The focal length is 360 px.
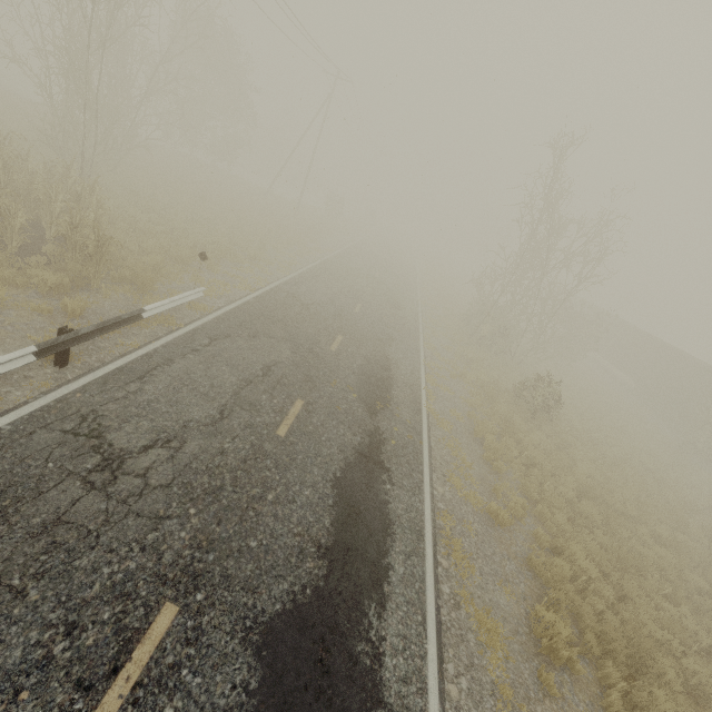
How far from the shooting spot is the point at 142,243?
1341 cm

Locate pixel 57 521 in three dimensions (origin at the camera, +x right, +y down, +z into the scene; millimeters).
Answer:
(-3759, 2079, 4480)

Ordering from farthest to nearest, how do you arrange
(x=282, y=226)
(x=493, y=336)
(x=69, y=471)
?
(x=282, y=226) > (x=493, y=336) > (x=69, y=471)

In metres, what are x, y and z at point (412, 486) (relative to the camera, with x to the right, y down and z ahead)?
(1.29, 3.01, 8.20)

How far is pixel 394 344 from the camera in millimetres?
15602

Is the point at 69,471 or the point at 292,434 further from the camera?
the point at 292,434

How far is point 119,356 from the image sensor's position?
7660 millimetres

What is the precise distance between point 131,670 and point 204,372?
5.54 meters

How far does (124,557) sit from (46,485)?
5.00ft

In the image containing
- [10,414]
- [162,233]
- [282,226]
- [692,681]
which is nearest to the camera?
[10,414]

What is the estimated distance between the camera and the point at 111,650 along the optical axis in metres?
3.71

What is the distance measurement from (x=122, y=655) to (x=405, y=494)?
5.45m

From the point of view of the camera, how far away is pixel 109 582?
418 cm

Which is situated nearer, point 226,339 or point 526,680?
point 526,680

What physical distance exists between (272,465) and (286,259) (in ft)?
50.9

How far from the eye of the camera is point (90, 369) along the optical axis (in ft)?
23.0

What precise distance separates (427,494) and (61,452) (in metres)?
6.96

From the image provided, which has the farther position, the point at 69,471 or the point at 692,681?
the point at 692,681

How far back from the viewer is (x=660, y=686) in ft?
21.7

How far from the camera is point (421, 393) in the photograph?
12.8 meters
